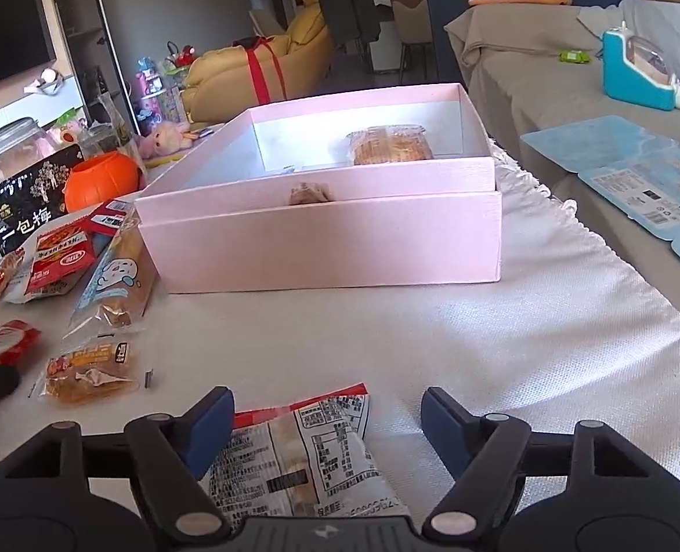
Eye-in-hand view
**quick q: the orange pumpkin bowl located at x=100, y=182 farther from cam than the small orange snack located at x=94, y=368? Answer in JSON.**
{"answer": true}

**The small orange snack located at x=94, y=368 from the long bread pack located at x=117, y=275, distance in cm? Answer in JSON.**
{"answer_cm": 6.6}

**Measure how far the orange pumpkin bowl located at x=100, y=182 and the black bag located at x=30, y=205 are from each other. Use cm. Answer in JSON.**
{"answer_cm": 20.0}

